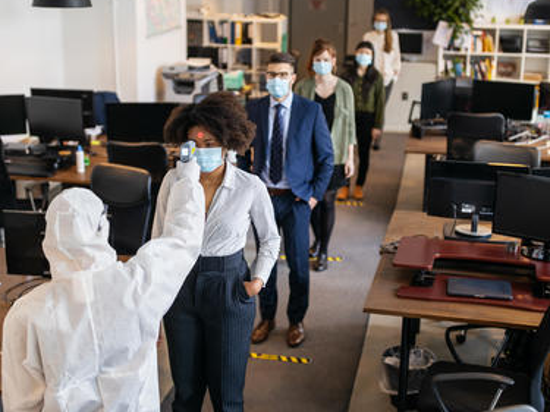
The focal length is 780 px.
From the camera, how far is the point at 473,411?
3.55 m

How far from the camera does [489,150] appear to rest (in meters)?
5.89

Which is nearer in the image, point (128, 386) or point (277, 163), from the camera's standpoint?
point (128, 386)

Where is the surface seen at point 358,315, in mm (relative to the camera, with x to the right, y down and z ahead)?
(610, 802, 5750)

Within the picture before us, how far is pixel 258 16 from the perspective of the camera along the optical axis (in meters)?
12.0

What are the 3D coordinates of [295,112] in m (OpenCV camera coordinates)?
(0.13, -0.59, 4.90)

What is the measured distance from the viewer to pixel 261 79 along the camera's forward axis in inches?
472

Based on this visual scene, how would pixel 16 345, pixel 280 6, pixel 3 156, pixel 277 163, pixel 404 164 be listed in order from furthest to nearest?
pixel 280 6 → pixel 404 164 → pixel 3 156 → pixel 277 163 → pixel 16 345

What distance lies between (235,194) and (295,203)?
1444mm

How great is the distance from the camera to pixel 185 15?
1100 centimetres

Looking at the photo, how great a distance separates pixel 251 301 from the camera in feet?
11.5

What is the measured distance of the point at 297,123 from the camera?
489 cm

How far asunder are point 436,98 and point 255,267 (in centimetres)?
552

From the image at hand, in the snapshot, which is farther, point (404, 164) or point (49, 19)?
point (404, 164)

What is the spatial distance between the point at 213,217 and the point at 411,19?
9.44m

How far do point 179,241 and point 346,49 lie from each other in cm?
1315

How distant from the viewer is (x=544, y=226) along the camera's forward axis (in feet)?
13.7

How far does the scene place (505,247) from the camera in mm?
4328

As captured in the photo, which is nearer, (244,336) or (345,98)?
(244,336)

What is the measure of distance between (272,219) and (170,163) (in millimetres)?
2779

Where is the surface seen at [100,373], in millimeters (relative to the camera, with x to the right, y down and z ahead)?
(-572, 548, 2583)

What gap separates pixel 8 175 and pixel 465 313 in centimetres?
407

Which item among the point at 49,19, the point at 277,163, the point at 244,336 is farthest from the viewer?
the point at 49,19
